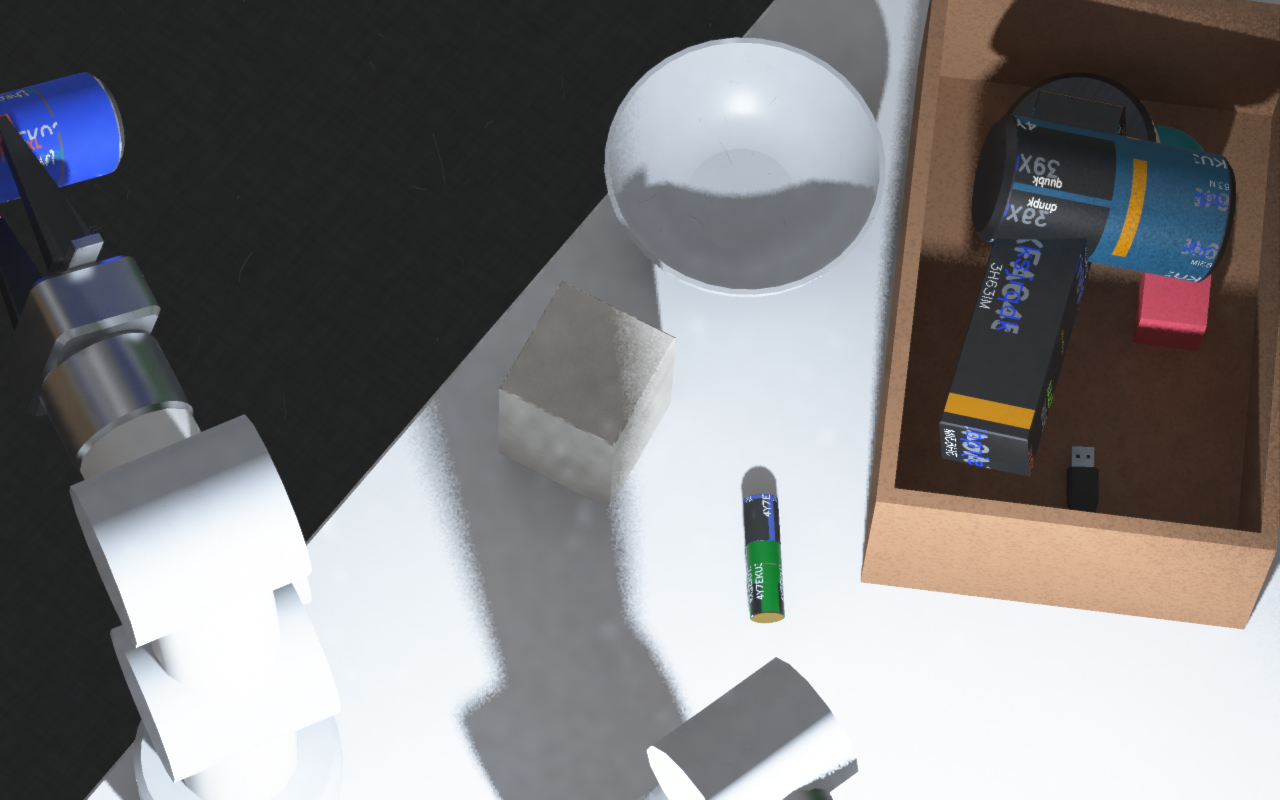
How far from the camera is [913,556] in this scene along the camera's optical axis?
268.9 centimetres

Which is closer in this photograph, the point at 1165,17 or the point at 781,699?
the point at 781,699

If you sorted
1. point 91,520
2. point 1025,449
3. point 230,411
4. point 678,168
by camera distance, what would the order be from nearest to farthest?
point 91,520 → point 1025,449 → point 678,168 → point 230,411

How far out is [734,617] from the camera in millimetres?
2725

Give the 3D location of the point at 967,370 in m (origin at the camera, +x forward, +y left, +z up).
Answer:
(2.630, -0.163, 0.015)

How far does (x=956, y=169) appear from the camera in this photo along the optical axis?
2818 mm

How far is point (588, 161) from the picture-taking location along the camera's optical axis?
3.581 metres

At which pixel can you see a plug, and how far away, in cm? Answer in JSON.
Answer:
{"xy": [1082, 480], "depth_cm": 274.6}

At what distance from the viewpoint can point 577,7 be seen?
3.623 m

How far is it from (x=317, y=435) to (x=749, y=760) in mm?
1333

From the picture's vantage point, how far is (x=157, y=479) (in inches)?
94.12

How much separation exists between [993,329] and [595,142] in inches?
38.54

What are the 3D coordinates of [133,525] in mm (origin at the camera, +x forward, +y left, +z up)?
(2378, 228, -57)

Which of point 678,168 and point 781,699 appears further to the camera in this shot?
point 678,168

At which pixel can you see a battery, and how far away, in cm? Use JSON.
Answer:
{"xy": [764, 558], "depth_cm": 271.8}

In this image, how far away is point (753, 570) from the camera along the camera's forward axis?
8.918 ft

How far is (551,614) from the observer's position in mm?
2723

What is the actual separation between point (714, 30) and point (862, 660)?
38.70 inches

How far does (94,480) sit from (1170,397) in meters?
0.645
